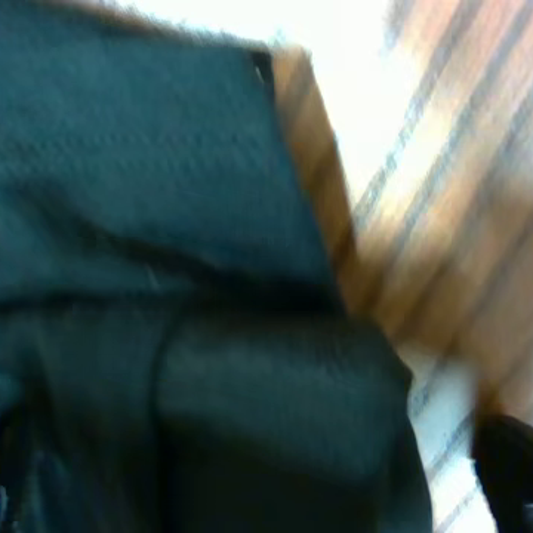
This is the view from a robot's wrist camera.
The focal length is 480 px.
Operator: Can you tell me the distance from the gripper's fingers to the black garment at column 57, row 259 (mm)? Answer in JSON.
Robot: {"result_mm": 51}
